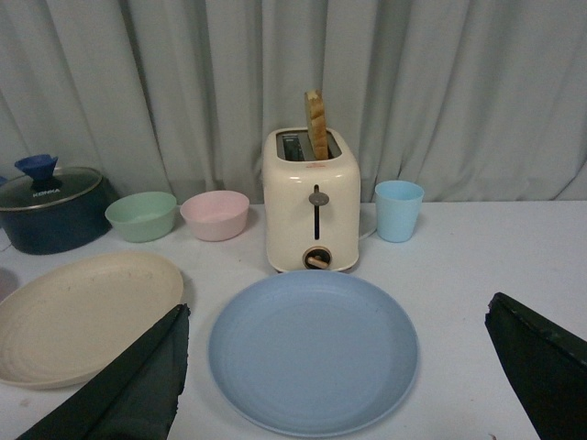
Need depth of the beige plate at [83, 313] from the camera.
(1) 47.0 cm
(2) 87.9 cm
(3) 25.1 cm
1

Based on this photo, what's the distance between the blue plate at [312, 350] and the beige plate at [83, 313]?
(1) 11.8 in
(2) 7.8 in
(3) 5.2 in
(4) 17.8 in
1

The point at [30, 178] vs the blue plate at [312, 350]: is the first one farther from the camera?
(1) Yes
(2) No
1

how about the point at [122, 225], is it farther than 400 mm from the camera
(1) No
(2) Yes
2

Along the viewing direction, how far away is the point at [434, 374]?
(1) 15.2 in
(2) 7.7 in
1

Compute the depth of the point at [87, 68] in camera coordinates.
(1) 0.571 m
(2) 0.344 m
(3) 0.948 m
1

